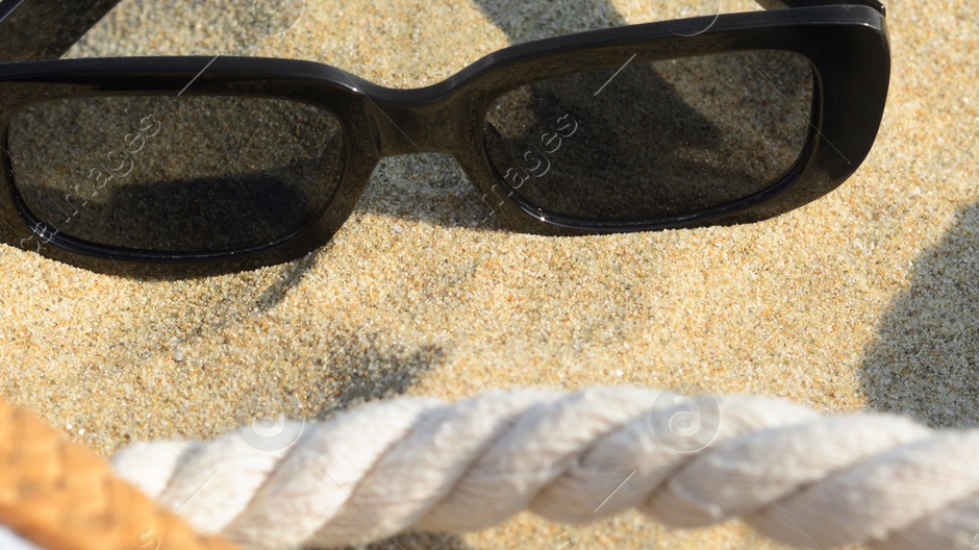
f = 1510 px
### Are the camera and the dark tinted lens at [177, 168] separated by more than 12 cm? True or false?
True

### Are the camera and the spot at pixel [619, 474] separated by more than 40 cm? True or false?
False

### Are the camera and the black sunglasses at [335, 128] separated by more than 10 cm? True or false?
True

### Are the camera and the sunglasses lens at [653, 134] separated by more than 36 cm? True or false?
False

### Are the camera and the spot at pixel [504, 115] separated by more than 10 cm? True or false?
True

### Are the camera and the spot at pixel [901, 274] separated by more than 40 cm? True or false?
False

